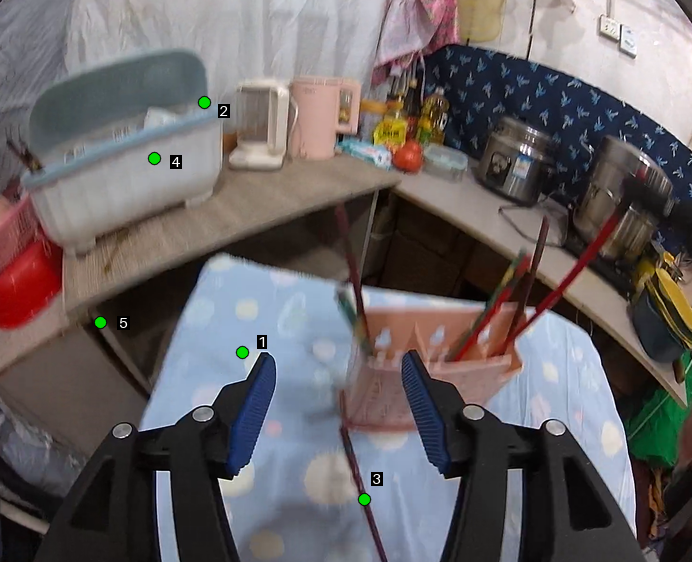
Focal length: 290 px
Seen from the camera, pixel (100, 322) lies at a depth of 0.388 m.
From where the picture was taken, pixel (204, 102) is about 0.476 m away.
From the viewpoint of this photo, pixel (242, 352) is 0.354 m away.
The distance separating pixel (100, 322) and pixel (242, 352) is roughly 0.313 m.
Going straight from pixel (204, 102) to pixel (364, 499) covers 0.719 m.
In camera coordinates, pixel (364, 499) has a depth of 0.243 m.
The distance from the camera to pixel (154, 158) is 0.377 m.
